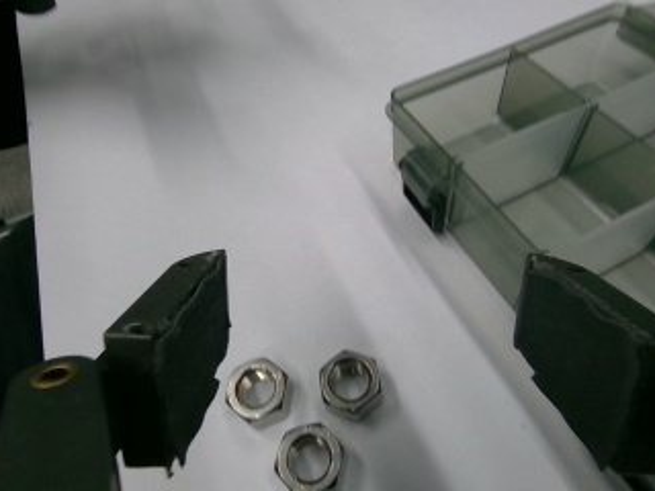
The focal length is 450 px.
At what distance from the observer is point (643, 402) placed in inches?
2.60

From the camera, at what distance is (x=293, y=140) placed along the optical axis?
24.4 cm

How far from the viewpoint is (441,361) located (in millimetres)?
162

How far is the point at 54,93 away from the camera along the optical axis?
308 mm

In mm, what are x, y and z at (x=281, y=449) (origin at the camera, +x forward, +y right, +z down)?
(144, -15, 66)

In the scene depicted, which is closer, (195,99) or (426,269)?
(426,269)

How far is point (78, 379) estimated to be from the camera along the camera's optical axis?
6.3 centimetres

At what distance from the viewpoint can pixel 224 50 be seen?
0.310 meters

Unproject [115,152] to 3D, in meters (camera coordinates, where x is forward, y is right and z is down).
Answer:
(0.259, -0.123, -0.054)

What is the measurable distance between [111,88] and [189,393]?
0.286 metres

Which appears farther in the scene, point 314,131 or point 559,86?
point 314,131

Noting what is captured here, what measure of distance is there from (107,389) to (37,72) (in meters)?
0.350

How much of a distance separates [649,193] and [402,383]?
116mm

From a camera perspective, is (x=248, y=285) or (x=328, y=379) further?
(x=248, y=285)

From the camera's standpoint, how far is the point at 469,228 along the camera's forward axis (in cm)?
17.1

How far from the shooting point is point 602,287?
8.0cm

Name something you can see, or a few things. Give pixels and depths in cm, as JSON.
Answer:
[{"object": "nuts", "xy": [332, 389], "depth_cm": 15.5}]
